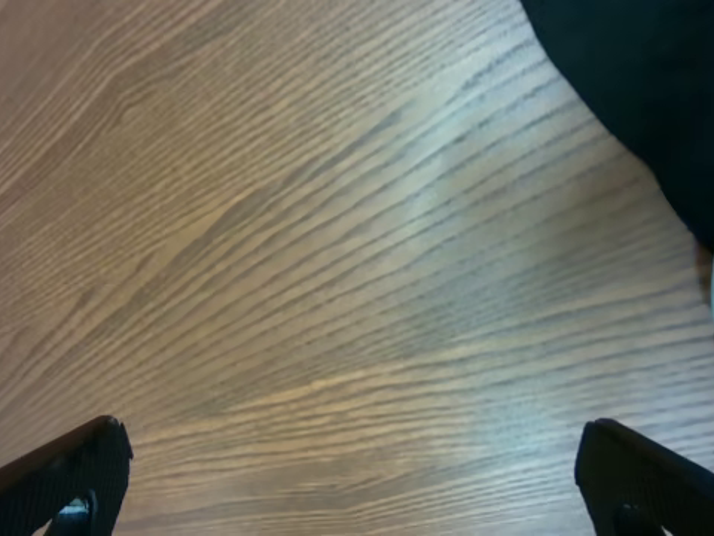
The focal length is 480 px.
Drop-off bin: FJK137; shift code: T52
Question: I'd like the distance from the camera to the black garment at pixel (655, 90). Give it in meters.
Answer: 0.181

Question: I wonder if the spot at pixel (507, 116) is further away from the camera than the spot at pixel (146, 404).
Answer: no

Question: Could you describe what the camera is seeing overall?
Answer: The view looks down on a brown wood-grain surface with a soft shine across it. Something very dark, possibly fabric, reaches in from the upper right, and two black gripper tips show at the bottom corners. The rest of the surface looks empty.

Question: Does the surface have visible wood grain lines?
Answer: Yes, dark grain lines run across the surface.

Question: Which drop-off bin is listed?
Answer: Bin FJK137

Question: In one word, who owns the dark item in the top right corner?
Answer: Unknown

